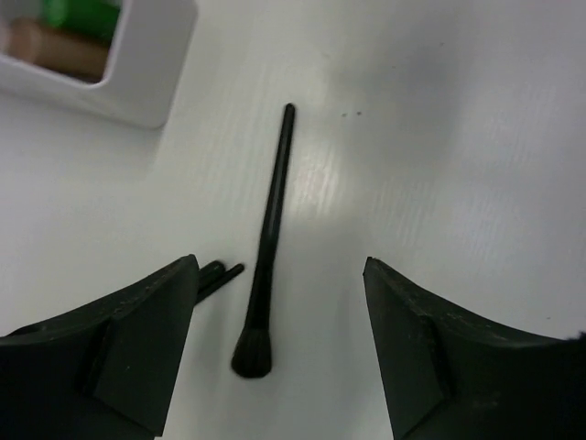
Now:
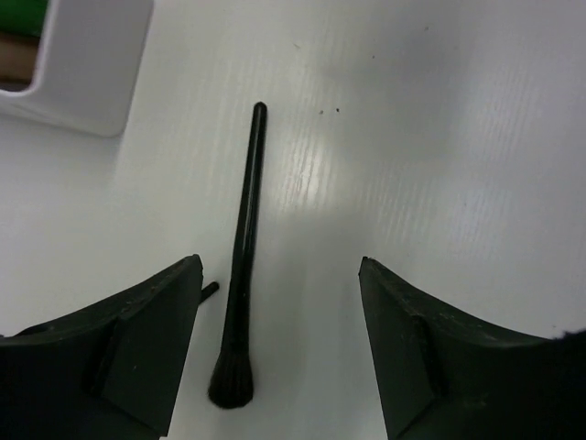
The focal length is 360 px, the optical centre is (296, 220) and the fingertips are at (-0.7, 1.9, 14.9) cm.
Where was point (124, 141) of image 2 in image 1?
[165, 134]
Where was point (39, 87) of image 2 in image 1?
[109, 80]
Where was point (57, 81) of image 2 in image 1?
[122, 75]
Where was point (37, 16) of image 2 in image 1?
[108, 19]
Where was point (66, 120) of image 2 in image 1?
[121, 111]
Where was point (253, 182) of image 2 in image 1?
[280, 176]
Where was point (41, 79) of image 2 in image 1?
[112, 73]
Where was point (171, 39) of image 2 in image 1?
[212, 42]
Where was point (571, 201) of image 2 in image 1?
[571, 205]
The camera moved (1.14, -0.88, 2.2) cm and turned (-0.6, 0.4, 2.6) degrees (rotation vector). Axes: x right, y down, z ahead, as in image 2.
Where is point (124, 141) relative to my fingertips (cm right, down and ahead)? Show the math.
Same point in image 1: (165, 134)
Lens distortion: small
With the camera's turn undone = (165, 134) rotated by (0.6, -0.4, -2.6) degrees = (158, 136)
Disparity in x = 158 − 124 = 34 px
Pixels from centre = 158 − 296 = -138 px
Depth = (focal length × move right − pixels from centre × move ahead) / disparity = (360 × 1.14 − (-138) × 2.2) / 34 = (410.4 − (-303.6)) / 34 = 714 / 34 = 21.0 cm
Right of the camera = (x − centre x) × depth / focal length = (124 − 296) × 21.0 / 360 = -10.0 cm
Down from the camera = (y − centre y) × depth / focal length = (141 − 220) × 21.0 / 360 = -4.6 cm
Offset = (right, down, depth) − fingertips = (-10.0, -4.6, 21.0) − (-0.7, 1.9, 14.9) = (-9.3, -6.5, 6.1) cm
Between the fingers? no
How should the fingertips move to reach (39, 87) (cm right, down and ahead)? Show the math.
Same point in image 1: (109, 80)
Lens distortion: small
With the camera's turn undone = (109, 80) rotated by (0.6, -0.4, -2.6) degrees = (99, 84)
Disparity in x = 99 − 39 = 60 px
Pixels from centre = 99 − 296 = -197 px
Depth = (focal length × move right − pixels from centre × move ahead) / disparity = (360 × 1.14 − (-197) × 2.2) / 60 = (410.4 − (-433.4)) / 60 = 843.8 / 60 = 14.1 cm
Right of the camera ≈ -10.2 cm
Down from the camera ≈ -5.3 cm
Offset = (right, down, depth) − fingertips = (-10.2, -5.3, 14.1) − (-0.7, 1.9, 14.9) = (-9.5, -7.2, -0.8) cm
Between the fingers? no
